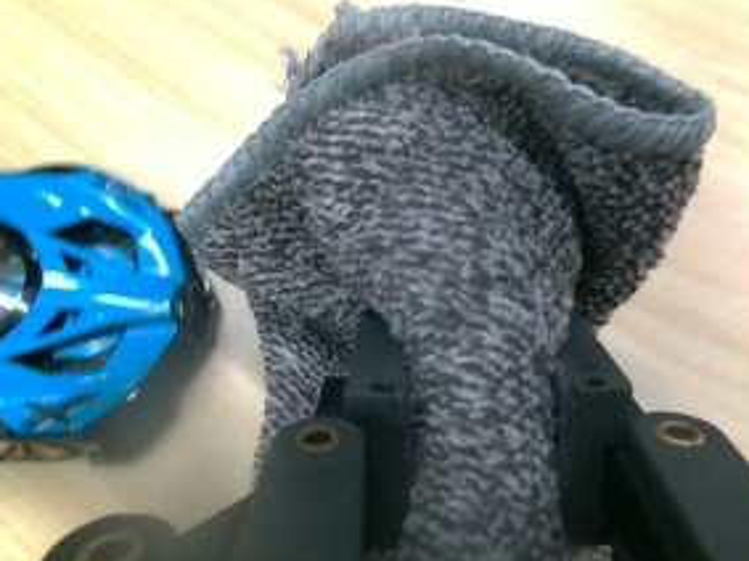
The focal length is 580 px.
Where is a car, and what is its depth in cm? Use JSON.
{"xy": [35, 305], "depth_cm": 11.4}
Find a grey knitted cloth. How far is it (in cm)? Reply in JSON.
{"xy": [453, 191], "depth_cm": 7.7}
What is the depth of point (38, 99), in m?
0.174
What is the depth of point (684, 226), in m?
0.147
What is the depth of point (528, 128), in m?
0.079
